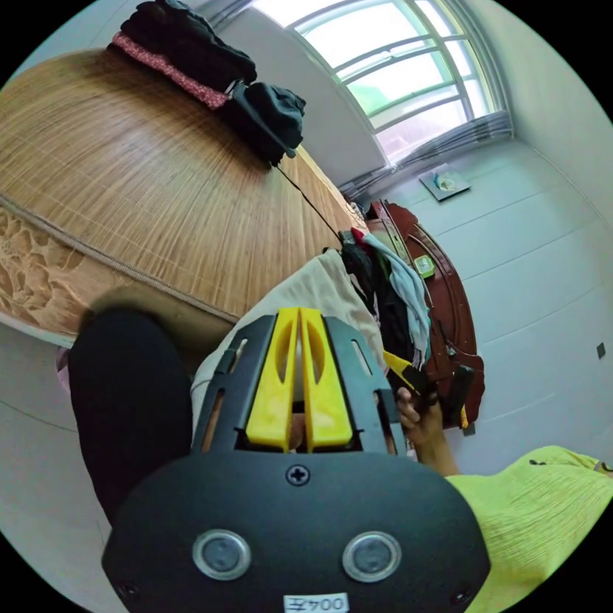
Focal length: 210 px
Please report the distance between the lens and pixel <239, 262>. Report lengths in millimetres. 416
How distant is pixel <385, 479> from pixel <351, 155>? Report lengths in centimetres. 317.3
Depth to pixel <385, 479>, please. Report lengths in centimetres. 4.3
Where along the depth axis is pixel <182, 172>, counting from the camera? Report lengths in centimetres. 35.2
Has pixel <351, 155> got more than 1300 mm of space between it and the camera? Yes
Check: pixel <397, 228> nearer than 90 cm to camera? No
